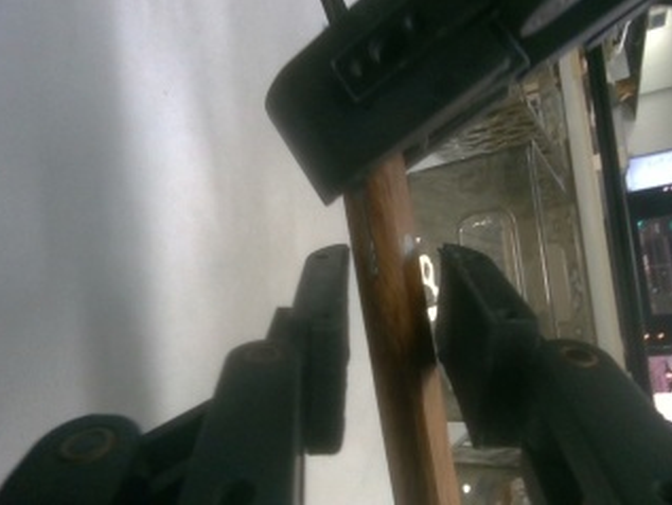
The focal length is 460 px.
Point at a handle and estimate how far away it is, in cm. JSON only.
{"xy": [397, 346], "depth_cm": 7.8}
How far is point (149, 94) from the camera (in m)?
0.130
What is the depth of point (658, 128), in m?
3.378
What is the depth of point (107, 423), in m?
0.058
